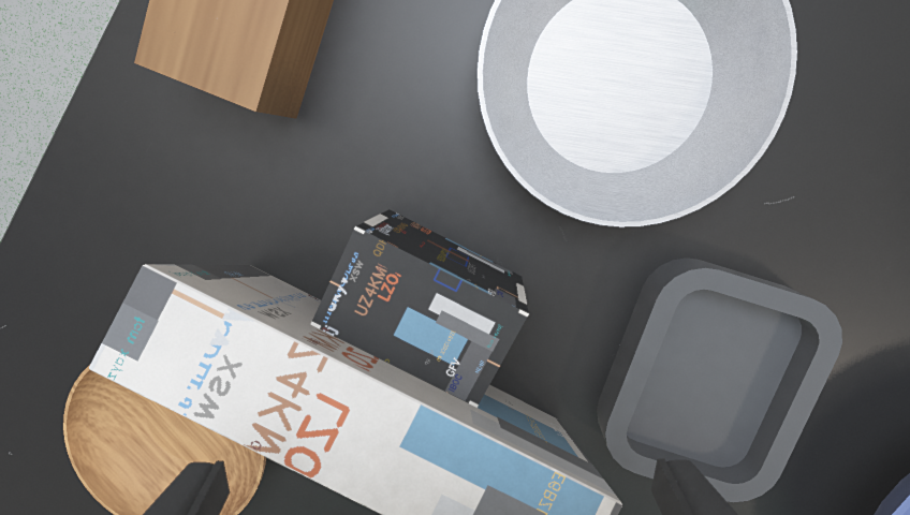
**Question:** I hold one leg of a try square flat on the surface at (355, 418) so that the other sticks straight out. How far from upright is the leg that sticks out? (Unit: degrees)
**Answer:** 13°

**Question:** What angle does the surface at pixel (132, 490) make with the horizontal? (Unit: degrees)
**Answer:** 47°

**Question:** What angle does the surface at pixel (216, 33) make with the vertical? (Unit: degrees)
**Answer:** 90°

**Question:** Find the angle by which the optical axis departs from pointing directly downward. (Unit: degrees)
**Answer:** 12°

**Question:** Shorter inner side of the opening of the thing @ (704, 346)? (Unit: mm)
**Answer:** 53 mm

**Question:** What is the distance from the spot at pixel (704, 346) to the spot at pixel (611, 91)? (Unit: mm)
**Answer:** 103 mm

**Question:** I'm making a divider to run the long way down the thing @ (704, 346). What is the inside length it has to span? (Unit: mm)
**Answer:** 69 mm

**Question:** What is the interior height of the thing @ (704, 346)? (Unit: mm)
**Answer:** 11 mm

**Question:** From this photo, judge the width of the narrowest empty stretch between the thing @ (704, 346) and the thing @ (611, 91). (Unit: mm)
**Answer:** 23 mm

